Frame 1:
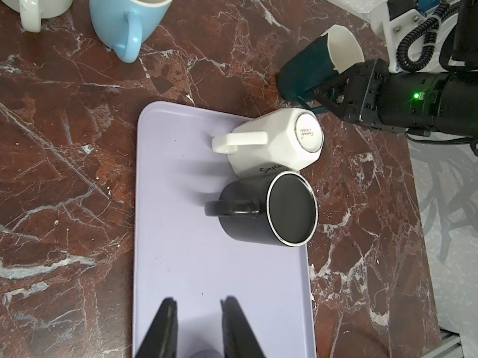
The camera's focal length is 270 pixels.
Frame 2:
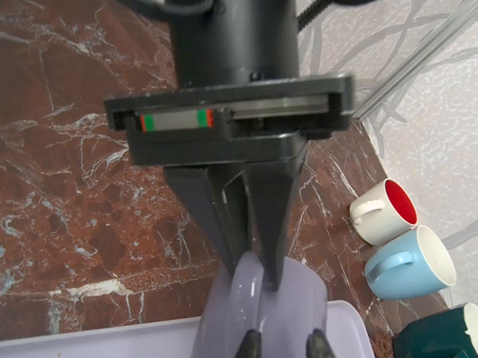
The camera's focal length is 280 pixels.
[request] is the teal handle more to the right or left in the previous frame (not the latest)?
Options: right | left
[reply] left
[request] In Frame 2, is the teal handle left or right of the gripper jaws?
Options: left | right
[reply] right
